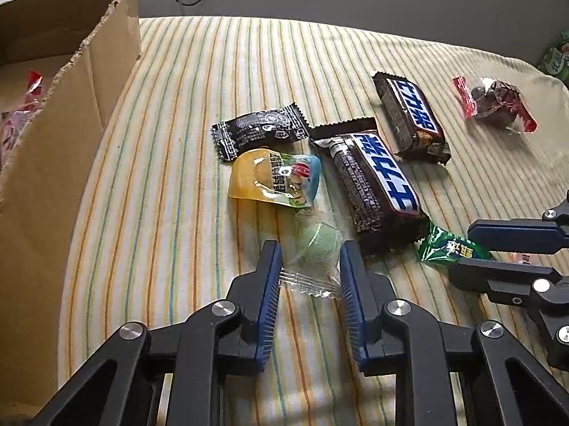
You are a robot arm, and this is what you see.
If you measured the yellow jelly cup with a tape, what would you get along its longest side?
roughly 4.1 centimetres
How far is the cardboard box located at column 62, row 149 from the yellow jelly cup located at column 274, row 179?
roughly 9.5 centimetres
Give me the range from the camera to the long chocolate bar.
roughly 13.9 centimetres
